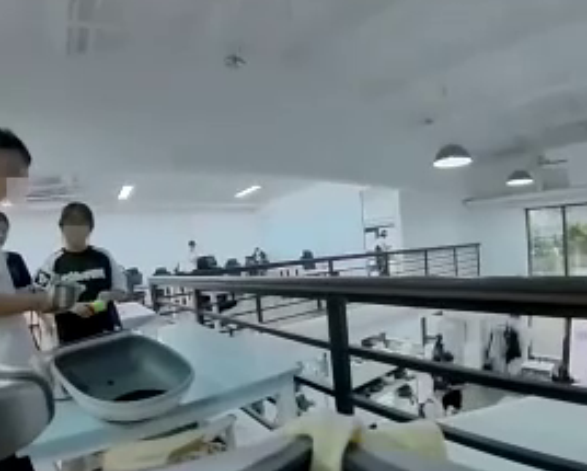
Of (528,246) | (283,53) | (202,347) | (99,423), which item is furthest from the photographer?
(528,246)

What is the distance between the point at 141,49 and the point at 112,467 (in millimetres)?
3855

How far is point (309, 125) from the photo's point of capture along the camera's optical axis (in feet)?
14.507

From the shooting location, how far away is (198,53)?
3598 mm

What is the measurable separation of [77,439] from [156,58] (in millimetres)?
3756

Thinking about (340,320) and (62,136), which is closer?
(340,320)

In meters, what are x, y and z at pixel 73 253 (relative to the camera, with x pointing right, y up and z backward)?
(-1.253, -0.070, -1.729)

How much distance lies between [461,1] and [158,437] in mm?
4092

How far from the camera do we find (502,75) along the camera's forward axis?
3892 millimetres

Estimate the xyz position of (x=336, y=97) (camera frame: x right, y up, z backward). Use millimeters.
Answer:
(583, 2006, -4639)

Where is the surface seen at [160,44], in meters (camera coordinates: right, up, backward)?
(-1.450, 2.078, -3.327)

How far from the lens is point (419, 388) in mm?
5728

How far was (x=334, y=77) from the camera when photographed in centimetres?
433.6

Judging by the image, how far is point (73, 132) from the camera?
293.6cm

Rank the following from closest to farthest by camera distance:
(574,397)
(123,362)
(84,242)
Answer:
(574,397) < (123,362) < (84,242)

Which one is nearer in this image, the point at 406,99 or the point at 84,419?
the point at 84,419

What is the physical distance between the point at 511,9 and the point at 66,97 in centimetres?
454.0

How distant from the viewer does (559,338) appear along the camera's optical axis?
5582mm

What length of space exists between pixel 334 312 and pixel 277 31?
3455 mm

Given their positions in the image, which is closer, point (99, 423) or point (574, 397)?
point (574, 397)

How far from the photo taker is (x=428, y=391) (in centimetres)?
583.8

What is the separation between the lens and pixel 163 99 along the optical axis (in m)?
3.414

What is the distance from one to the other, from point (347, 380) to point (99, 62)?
3734 millimetres
